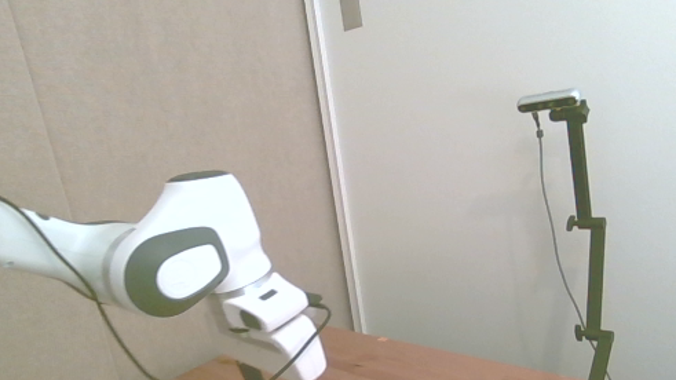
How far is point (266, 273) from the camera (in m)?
0.640
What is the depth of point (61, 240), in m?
0.572
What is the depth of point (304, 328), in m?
0.620
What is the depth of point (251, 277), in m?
0.622
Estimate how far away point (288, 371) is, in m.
0.638
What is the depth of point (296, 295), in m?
0.623
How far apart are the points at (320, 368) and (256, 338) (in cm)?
9.1
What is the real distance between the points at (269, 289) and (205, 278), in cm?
8.8
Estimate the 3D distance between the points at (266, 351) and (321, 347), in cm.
7.2
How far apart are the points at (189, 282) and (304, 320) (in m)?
0.139
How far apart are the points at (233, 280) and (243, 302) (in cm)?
2.7
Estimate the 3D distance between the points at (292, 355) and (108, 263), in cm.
21.4
